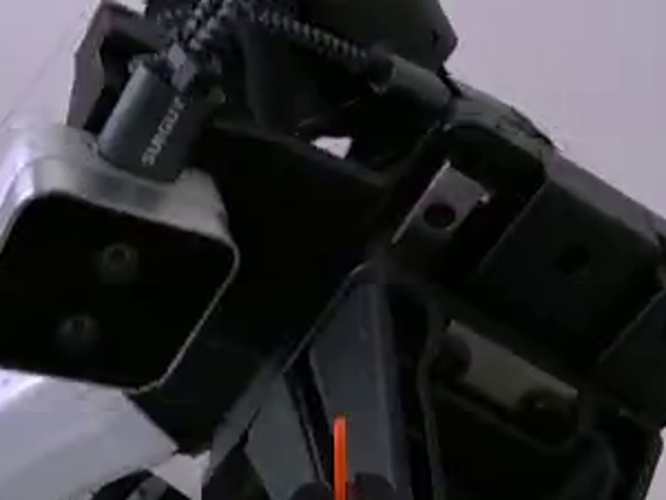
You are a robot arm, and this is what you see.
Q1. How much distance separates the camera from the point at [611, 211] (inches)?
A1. about 6.3 inches

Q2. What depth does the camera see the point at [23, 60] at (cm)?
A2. about 80.7 centimetres

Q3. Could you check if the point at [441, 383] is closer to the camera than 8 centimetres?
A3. no

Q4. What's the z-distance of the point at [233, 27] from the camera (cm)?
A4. about 15.0 centimetres

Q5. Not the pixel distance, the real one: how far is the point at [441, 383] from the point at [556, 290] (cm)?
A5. about 3.0 centimetres

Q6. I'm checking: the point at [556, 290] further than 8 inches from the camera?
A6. no

